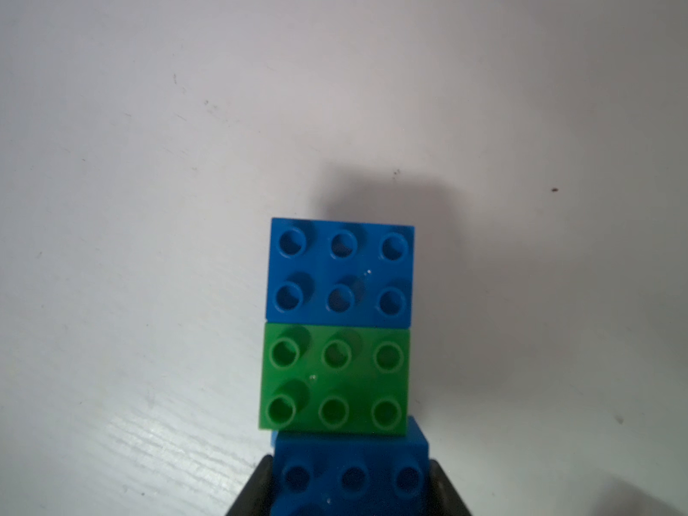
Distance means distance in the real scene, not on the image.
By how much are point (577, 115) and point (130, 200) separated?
212mm

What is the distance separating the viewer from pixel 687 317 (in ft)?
0.43

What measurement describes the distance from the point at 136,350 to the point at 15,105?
11.5 cm

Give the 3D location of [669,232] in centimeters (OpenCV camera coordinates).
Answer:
(15.6, -1.1, 13.4)

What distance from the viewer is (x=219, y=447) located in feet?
0.41

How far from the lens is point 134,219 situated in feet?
0.42

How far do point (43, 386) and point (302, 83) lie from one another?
0.17 metres

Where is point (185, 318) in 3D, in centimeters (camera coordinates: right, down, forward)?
(-6.8, 2.4, 12.7)

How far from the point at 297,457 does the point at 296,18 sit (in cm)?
16.5

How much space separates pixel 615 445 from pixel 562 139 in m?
0.13

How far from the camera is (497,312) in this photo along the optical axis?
0.13 m

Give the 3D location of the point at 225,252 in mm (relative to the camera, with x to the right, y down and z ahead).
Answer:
(-52, -2, 129)

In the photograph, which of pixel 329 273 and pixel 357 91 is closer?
pixel 329 273

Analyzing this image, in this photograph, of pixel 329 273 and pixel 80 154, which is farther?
pixel 80 154

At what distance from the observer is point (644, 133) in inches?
5.40

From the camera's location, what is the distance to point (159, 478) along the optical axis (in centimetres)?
12.4

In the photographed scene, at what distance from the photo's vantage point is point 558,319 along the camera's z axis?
13.1 cm

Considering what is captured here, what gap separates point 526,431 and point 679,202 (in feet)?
0.42

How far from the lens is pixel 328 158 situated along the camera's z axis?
132 mm

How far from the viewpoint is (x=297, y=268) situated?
0.280 ft

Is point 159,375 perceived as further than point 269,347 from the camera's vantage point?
Yes
